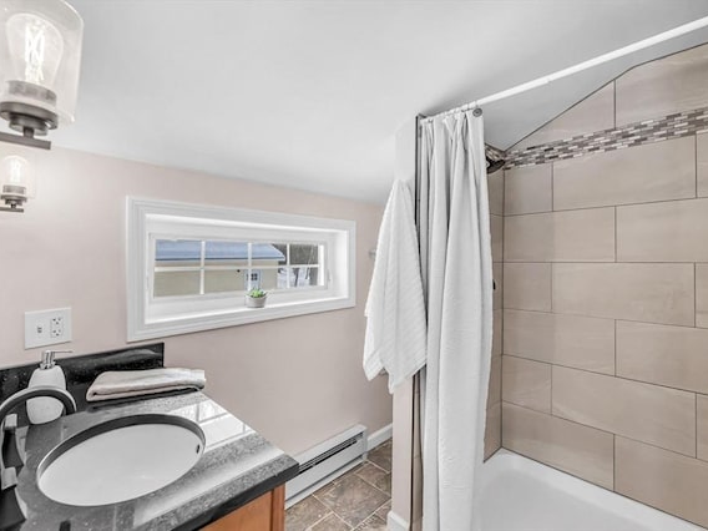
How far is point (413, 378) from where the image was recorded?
143 centimetres

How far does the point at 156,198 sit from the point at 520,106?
1.66 m

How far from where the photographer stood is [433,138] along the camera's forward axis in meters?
1.37

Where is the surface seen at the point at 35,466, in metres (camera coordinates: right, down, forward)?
(-0.71, 0.45, 0.75)

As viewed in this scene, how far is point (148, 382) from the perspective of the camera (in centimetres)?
110

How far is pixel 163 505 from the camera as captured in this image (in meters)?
0.64

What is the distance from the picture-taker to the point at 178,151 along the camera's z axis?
129 centimetres

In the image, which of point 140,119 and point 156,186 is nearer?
point 140,119

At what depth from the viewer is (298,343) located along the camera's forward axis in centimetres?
186

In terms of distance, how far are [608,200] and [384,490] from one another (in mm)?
1919

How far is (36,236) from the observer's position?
1.08m

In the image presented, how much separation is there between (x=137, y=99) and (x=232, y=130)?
30 centimetres

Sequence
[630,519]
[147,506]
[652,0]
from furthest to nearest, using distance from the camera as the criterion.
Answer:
[630,519]
[652,0]
[147,506]

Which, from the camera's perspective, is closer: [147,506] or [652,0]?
[147,506]

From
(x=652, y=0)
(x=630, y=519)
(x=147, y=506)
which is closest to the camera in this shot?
(x=147, y=506)

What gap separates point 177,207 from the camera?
1.38 m

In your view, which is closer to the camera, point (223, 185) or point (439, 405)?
point (439, 405)

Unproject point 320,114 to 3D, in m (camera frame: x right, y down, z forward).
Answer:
(-0.13, -0.59, 1.27)

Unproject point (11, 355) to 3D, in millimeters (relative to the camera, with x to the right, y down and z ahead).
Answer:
(-1059, 280, 1045)

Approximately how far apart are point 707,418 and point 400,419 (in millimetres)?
1239

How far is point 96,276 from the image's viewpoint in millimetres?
1198

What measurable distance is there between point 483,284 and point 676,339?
89 cm

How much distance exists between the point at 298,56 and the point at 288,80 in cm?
10
